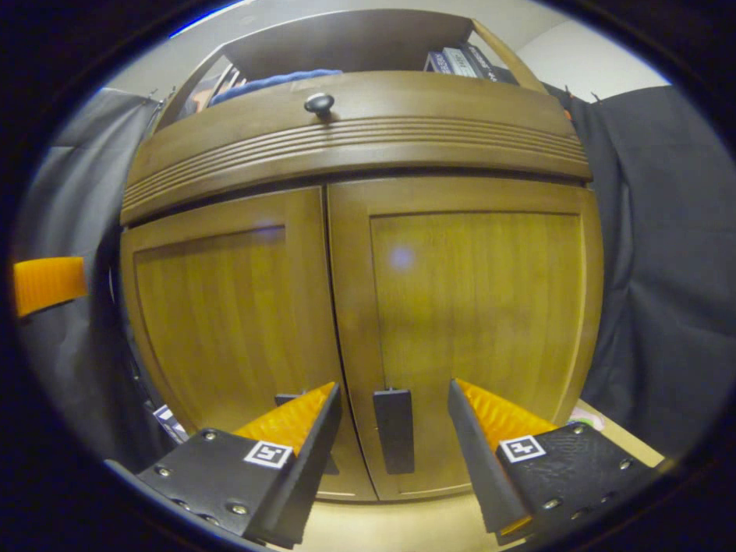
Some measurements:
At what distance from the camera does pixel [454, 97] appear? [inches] ~6.7 inches
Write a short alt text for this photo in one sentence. A fisheye view of a two-door wooden cabinet with a drawer above, seen between black and orange gripper fingers.
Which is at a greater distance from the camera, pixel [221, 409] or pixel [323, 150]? pixel [221, 409]
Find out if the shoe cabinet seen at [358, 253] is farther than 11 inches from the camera no
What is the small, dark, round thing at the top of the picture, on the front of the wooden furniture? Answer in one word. Knob
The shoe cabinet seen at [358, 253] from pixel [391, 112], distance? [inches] ~5.7 inches
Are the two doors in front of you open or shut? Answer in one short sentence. Both doors are shut.
